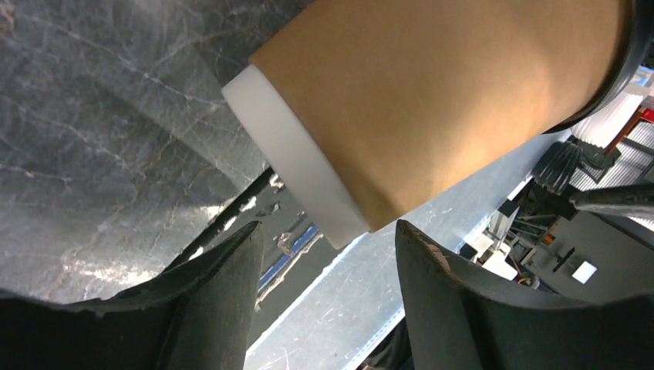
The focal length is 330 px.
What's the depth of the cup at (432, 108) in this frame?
3.1 inches
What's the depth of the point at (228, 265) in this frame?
3.8 inches
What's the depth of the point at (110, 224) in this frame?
4.5 inches
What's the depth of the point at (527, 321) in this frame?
1.9 inches
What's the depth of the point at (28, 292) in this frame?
4.3 inches
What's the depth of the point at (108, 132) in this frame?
3.8 inches
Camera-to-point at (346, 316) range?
14.3 inches
